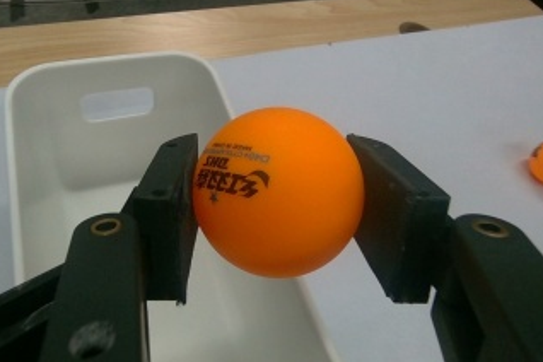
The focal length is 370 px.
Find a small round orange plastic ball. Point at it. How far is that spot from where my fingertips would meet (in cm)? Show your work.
Where the fingertips would meet: at (267, 167), depth ≈ 11.2 cm
Small round orange plastic ball: at (277, 192), depth ≈ 8.0 cm
Ahead = object depth - fingertip depth = 8.0 - 11.2 = -3.2 cm
Right of the fingertips ≈ 0.0 cm
Down from the fingertips ≈ 0.5 cm
Total distance = √(ahead² + right² + down²) = √((-3.2)² + 0.0² + 0.5²) = 3.2 cm
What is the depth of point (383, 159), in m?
0.087
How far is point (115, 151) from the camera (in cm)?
23.5
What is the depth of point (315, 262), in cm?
8.6
